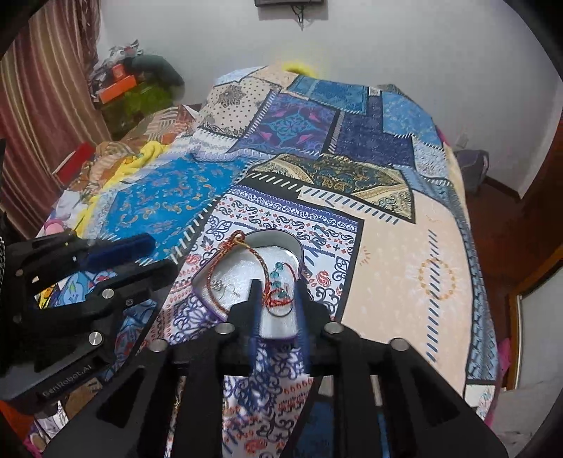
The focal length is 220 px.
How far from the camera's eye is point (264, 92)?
0.524m

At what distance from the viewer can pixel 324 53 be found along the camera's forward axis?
3.053 ft

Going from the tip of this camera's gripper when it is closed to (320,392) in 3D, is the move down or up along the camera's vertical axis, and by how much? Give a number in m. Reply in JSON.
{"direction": "down", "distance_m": 0.088}

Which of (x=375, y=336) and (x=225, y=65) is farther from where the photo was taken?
(x=225, y=65)

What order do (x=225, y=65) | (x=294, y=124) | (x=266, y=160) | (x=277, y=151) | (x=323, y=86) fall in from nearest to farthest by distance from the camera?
1. (x=266, y=160)
2. (x=277, y=151)
3. (x=294, y=124)
4. (x=323, y=86)
5. (x=225, y=65)

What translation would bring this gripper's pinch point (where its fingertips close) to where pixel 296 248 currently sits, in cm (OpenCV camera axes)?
(1.9, -2.3, 6.1)

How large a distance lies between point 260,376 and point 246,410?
0.106 feet

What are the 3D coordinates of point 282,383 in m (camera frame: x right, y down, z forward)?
(0.006, 0.116, 0.139)

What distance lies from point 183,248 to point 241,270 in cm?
8.1

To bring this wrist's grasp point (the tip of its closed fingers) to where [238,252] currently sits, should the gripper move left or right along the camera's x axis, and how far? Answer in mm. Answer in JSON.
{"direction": "left", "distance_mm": 34}

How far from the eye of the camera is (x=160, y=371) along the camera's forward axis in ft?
0.169

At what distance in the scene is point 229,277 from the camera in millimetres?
182

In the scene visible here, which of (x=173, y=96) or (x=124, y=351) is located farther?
(x=173, y=96)

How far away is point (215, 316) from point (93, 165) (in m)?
0.994

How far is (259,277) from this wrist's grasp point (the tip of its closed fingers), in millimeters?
55

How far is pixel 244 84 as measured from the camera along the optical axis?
52.4 cm

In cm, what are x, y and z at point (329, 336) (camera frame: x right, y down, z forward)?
(2.0, 3.8, 7.2)

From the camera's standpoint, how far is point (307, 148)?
1.384 ft

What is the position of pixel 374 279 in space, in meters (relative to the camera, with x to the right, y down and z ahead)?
(0.101, 0.047, 0.200)

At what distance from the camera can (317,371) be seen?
0.064 m

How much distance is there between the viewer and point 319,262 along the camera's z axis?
213 mm

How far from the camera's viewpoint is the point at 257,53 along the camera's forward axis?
3.389ft

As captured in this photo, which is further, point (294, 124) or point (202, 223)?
point (294, 124)

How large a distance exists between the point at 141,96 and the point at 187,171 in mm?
1387

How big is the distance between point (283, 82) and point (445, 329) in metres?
0.723

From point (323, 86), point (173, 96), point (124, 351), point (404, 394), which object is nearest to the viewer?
point (404, 394)

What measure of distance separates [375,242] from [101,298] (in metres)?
0.252
